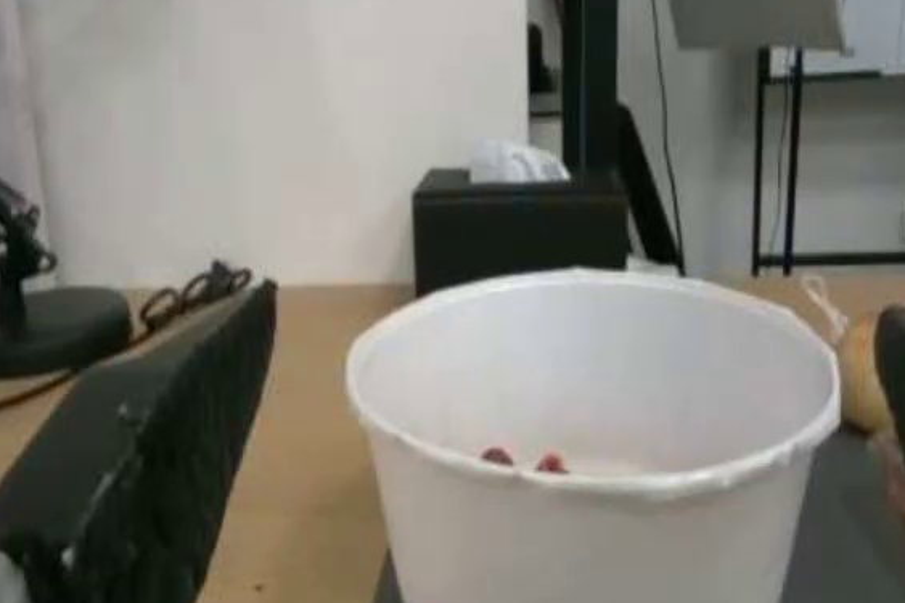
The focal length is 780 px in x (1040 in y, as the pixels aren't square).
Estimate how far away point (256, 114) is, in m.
0.813
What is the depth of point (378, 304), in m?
0.786
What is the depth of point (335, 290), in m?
0.829
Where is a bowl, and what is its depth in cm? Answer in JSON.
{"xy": [595, 481], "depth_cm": 26.4}
